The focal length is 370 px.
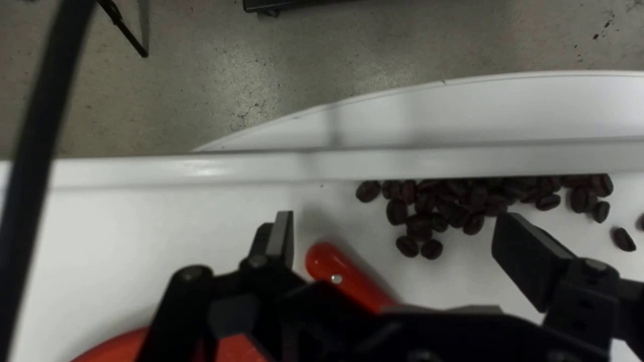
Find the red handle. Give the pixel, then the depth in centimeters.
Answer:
[347, 277], 16.6 centimeters

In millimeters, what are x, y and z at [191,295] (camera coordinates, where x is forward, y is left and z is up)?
(99, 34, -31)

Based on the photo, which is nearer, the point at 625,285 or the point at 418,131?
the point at 625,285

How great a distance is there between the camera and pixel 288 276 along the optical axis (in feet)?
0.353

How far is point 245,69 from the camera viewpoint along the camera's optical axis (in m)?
0.896

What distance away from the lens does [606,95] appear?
0.512 ft

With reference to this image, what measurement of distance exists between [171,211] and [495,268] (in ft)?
0.485

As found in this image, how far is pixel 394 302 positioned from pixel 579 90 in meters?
0.122

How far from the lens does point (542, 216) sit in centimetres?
16.1

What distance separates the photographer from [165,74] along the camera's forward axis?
918 millimetres

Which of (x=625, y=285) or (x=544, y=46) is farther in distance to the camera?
(x=544, y=46)

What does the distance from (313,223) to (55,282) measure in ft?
0.404

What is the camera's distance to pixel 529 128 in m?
0.158

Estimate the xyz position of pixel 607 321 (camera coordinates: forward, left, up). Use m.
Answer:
(0.086, -0.067, -0.033)

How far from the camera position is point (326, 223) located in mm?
165

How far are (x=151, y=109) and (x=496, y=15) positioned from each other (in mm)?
851

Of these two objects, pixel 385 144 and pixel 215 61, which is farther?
pixel 215 61

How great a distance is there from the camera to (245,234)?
16.7 centimetres
